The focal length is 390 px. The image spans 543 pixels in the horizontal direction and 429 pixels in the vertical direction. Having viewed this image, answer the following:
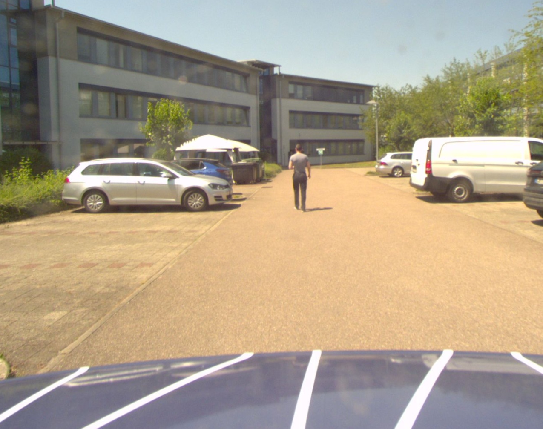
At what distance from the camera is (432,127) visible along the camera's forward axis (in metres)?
35.1

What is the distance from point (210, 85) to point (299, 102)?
42.1 ft

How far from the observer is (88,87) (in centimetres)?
2336

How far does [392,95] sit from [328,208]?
2947 cm

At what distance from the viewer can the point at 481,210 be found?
974cm

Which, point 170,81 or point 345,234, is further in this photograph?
point 170,81

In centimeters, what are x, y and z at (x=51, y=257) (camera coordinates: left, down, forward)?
(363, 67, 720)

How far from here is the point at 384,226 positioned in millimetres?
8410

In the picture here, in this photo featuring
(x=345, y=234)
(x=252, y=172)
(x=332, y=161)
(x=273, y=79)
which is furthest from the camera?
(x=332, y=161)

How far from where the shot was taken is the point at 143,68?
1043 inches

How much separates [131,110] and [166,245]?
2112cm

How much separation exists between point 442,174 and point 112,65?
72.6ft

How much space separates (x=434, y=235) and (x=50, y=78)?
2200 cm

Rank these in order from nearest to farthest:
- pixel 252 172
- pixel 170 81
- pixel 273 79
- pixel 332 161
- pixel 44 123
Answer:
pixel 252 172
pixel 44 123
pixel 170 81
pixel 273 79
pixel 332 161

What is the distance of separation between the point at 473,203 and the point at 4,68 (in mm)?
22486

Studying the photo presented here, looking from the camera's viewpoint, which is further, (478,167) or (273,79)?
(273,79)

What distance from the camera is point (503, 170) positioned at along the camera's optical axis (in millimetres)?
10041

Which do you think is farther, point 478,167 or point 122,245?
point 478,167

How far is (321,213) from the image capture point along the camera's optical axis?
10.6 m

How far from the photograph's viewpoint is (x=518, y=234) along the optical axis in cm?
700

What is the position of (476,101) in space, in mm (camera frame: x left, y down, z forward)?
(-7067, -3817, 12165)

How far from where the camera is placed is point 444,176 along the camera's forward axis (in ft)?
33.8

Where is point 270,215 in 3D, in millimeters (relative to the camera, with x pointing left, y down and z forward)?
(-30, 11, 10603)
